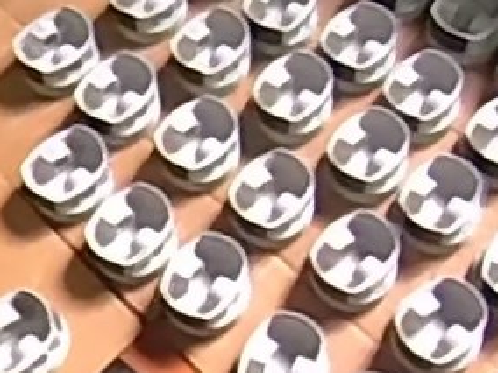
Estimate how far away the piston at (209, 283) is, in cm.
96.8
